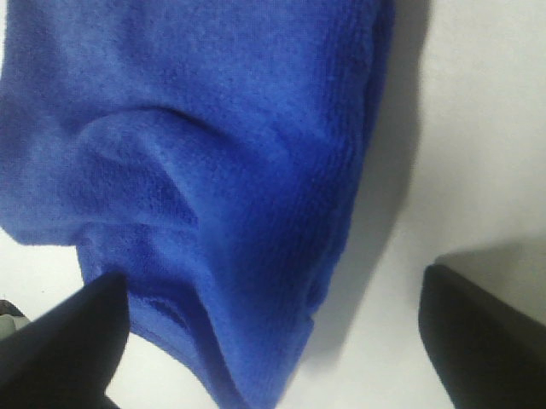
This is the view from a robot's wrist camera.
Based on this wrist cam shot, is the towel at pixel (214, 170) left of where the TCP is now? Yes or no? yes
